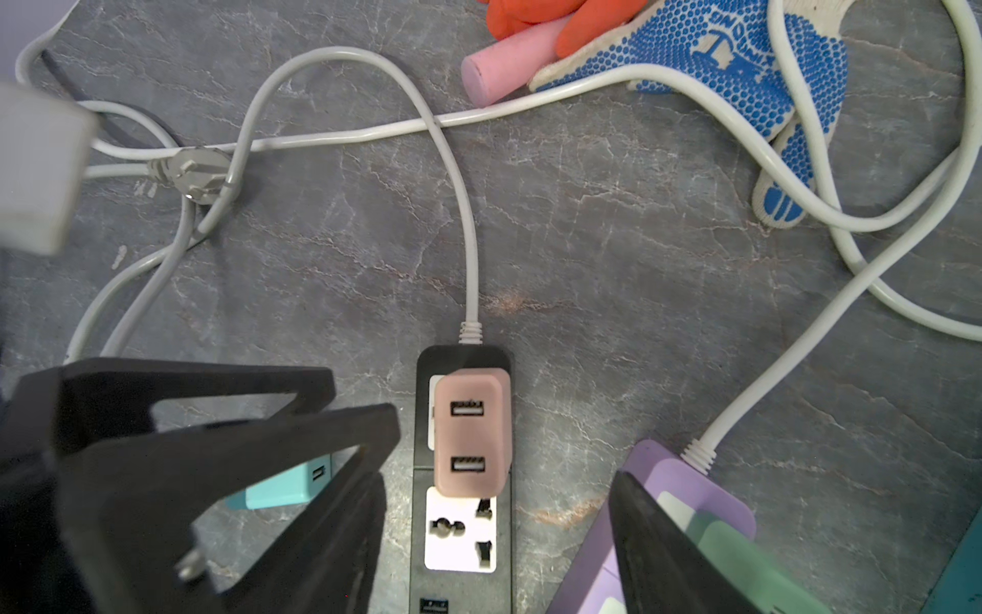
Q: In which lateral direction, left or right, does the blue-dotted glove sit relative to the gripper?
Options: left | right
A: right
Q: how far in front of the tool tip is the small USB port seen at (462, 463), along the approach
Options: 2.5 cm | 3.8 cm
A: 2.5 cm
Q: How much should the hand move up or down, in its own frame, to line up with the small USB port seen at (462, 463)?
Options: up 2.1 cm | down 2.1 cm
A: down 2.1 cm
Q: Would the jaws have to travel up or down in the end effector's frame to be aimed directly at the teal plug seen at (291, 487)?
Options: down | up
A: down
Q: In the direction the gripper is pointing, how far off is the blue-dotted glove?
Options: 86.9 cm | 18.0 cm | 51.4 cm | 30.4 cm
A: 18.0 cm
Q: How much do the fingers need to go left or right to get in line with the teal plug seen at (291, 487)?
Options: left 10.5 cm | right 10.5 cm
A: left 10.5 cm
